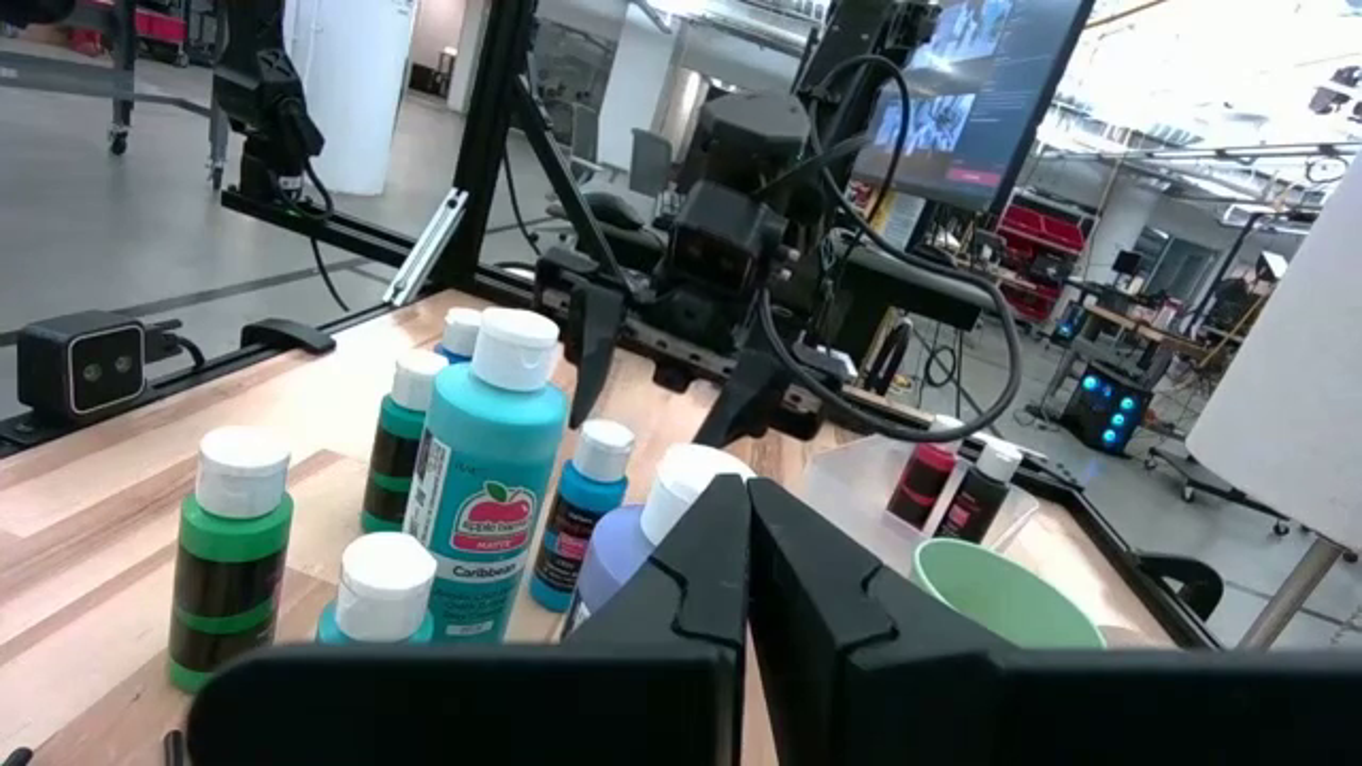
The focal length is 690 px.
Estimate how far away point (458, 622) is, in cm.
26.2
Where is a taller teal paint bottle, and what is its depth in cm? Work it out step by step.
Position in the image: (499, 411)
Endpoints: (418, 461), (545, 491)
Size in the image = √((545 - 418)² + (491 - 461)²) = 130 px
Actual size ≈ 4.6 cm
Depth = focal length · actual size / size in the image = 690 · 4.6 / 130 = 24.4 cm
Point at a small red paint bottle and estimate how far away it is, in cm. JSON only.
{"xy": [933, 458], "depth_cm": 51.6}
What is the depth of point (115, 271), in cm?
227.2
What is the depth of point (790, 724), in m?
0.08
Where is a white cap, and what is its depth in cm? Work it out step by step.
Position in the image: (386, 560)
Endpoints: (341, 583), (427, 592)
Size in the image = √((427 - 341)² + (592 - 583)²) = 86 px
Actual size ≈ 2.4 cm
Depth = focal length · actual size / size in the image = 690 · 2.4 / 86 = 19.3 cm
